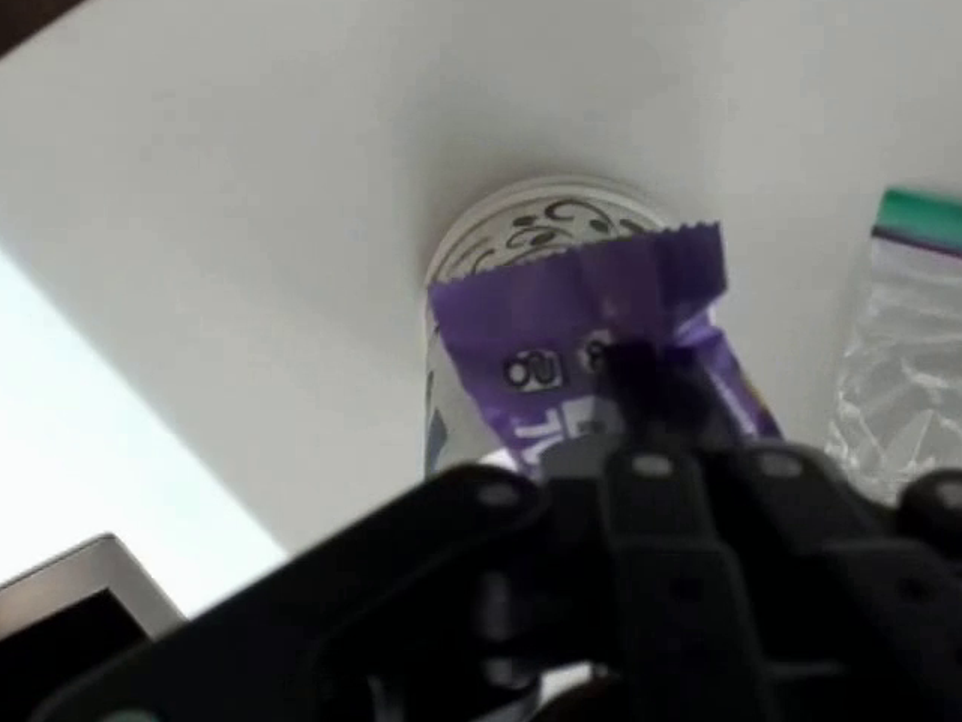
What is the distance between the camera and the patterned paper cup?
30.9 centimetres
